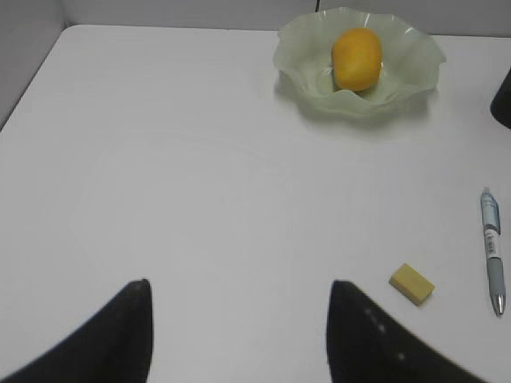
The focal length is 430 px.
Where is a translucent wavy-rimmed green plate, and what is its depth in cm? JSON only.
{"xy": [299, 61], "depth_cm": 59.5}
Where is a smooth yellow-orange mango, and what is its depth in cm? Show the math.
Position in the image: (357, 57)
Opposite edges: (331, 62), (381, 62)
Span in pixels = 381 - 331 = 50 px
Real span ≈ 6.3 cm
Distance from the camera = focal length · real span / span in pixels = 430 · 6.3 / 50 = 54.2 cm
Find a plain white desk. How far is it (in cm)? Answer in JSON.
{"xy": [168, 176], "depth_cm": 48.1}
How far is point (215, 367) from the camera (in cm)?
34.5
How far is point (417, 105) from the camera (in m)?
0.56
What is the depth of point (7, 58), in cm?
54.0
